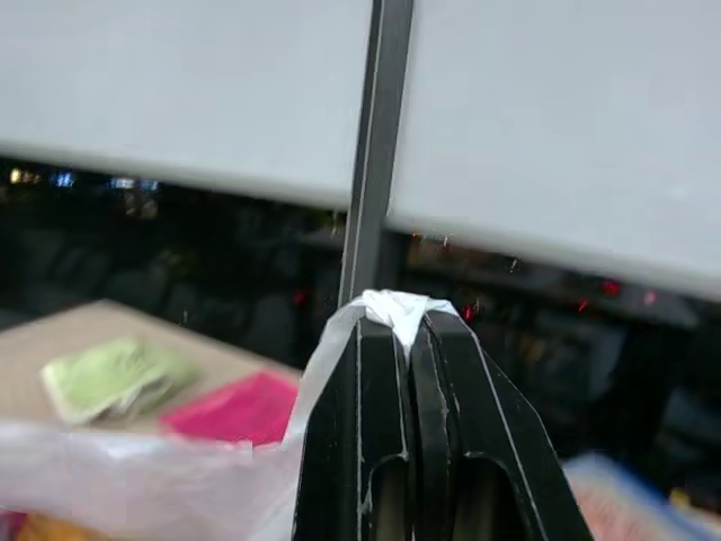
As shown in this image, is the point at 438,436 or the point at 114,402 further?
the point at 114,402

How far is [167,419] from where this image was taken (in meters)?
0.466

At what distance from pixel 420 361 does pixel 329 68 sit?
0.657m

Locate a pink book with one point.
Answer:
[231,407]

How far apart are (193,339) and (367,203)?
37.8 cm

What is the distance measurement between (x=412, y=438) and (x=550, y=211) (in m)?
0.565

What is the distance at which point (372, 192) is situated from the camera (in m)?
0.672

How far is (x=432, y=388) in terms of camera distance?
7.0 cm

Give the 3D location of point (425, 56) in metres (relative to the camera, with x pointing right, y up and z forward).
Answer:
(0.094, 0.286, 0.594)

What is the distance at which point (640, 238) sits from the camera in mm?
521

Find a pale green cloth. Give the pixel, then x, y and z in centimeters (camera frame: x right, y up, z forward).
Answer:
(119, 378), at (-30.0, -13.8, 56.2)

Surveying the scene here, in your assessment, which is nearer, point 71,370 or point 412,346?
point 412,346

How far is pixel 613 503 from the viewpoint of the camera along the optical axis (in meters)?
0.396

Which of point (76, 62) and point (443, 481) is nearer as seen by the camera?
point (443, 481)

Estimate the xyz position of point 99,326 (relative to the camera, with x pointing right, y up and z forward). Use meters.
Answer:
(-0.453, -0.100, 0.781)

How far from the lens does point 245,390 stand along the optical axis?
1.730 feet

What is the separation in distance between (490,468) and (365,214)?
25.11 inches

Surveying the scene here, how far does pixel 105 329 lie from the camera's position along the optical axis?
0.767 metres

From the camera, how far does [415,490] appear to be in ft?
0.202
